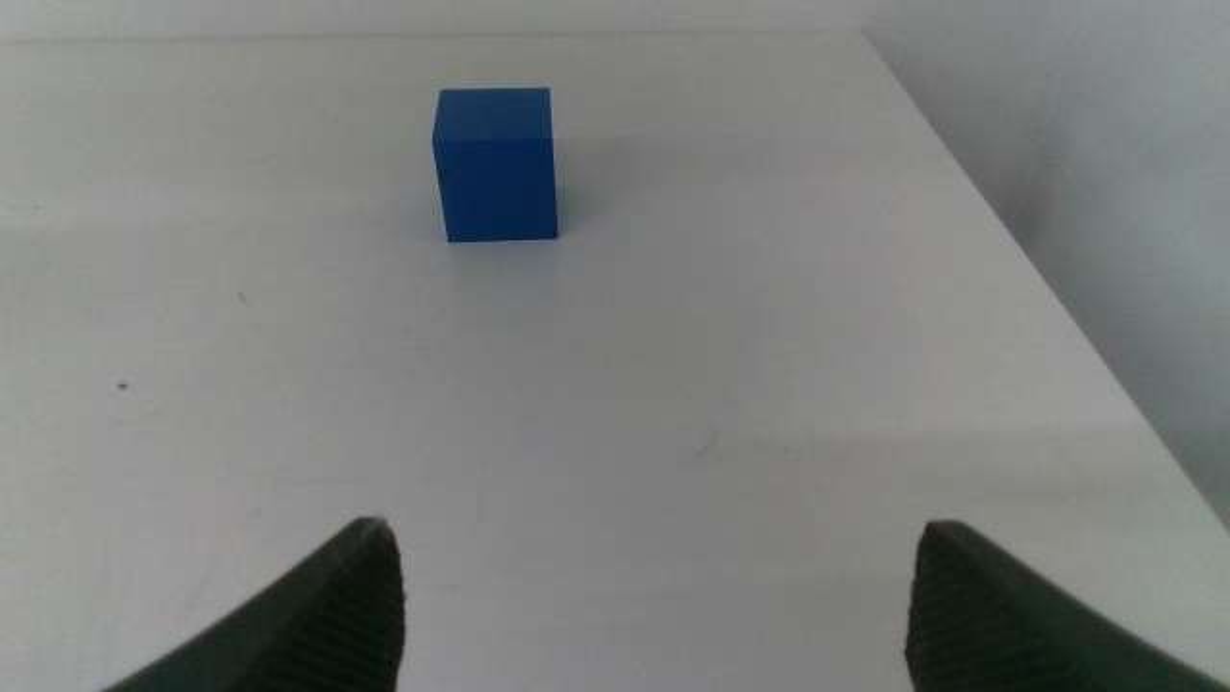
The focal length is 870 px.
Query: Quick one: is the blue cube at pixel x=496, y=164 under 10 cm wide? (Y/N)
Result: Y
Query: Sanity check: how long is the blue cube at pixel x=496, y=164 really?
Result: ~7.0 cm
